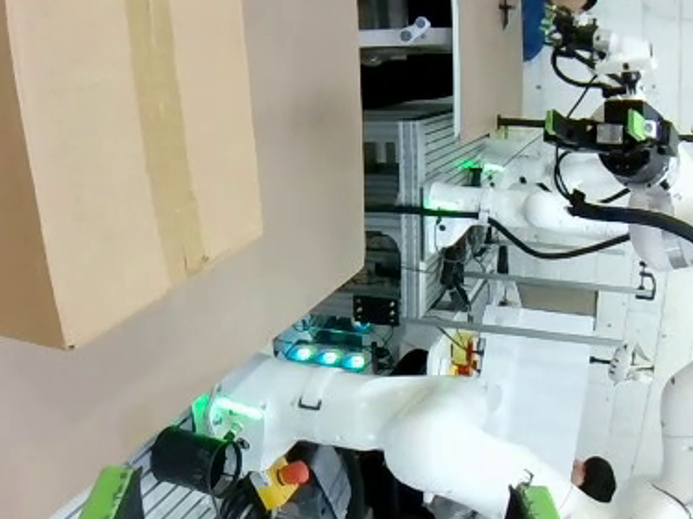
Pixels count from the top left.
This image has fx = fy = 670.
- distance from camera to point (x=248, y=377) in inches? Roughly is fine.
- From the lens, point (x=248, y=377) is about 38 inches away.
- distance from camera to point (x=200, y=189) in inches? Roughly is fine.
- From the lens, point (x=200, y=189) is about 20 inches away.
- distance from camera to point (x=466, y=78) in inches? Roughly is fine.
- From the lens, point (x=466, y=78) is about 69 inches away.
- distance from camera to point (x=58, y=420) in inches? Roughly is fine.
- From the lens, point (x=58, y=420) is about 20 inches away.
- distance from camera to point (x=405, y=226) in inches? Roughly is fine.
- From the lens, point (x=405, y=226) is about 77 inches away.
